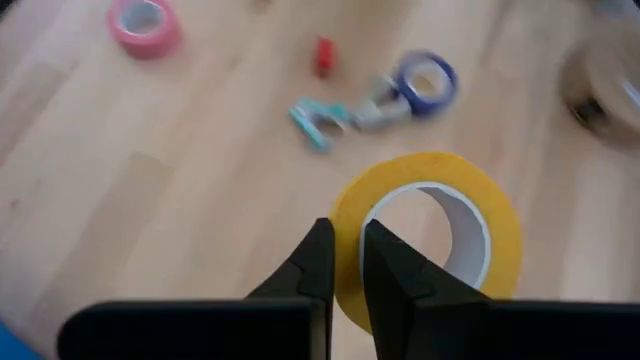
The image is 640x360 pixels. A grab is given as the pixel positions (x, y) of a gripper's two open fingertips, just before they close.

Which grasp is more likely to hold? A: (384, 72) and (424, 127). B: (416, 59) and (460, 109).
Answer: A

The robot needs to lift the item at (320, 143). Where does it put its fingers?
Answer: [[368, 81], [396, 130]]

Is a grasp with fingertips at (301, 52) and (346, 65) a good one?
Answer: Yes

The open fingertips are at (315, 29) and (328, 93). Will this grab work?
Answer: Yes

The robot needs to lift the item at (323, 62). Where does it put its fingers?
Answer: [[306, 56], [341, 64]]

